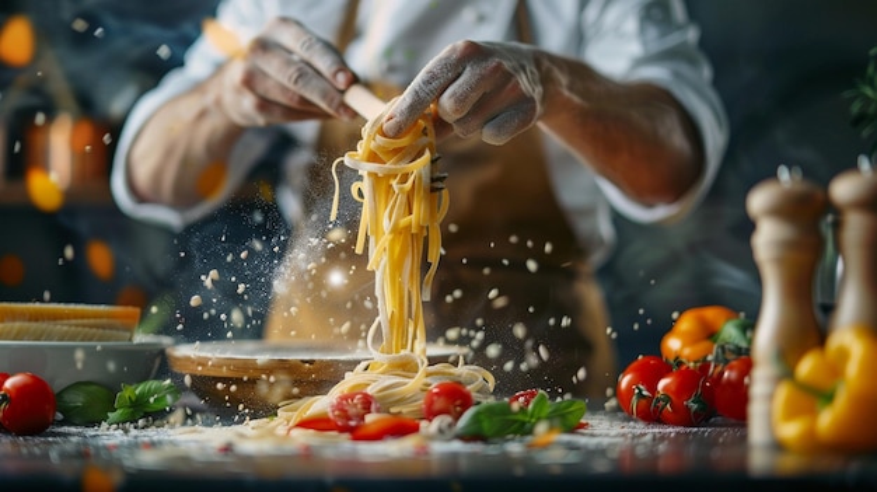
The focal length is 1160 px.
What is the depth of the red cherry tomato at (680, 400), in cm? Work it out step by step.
Endpoints: (652, 403), (713, 403)
Actual size ≈ 11.3 cm
Apparent size = 713 − 652 = 61 px
Depth = focal length × actual size / apparent size = 1160 × 11.3 / 61 = 214.9 cm
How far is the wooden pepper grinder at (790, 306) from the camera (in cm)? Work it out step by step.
Endpoints: (771, 178), (771, 445)
Actual size ≈ 36.8 cm
Apparent size = 445 − 178 = 267 px
Depth = focal length × actual size / apparent size = 1160 × 36.8 / 267 = 159.9 cm
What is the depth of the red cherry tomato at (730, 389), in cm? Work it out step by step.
Endpoints: (741, 356), (734, 420)
Actual size ≈ 11.5 cm
Apparent size = √((741 − 734)² + (420 − 356)²) = 64 px
Depth = focal length × actual size / apparent size = 1160 × 11.5 / 64 = 208.4 cm
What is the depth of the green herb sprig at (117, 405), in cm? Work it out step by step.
Endpoints: (56, 404), (177, 400)
Actual size ≈ 22.7 cm
Apparent size = √((177 − 56)² + (404 − 400)²) = 121 px
Depth = focal length × actual size / apparent size = 1160 × 22.7 / 121 = 217.6 cm
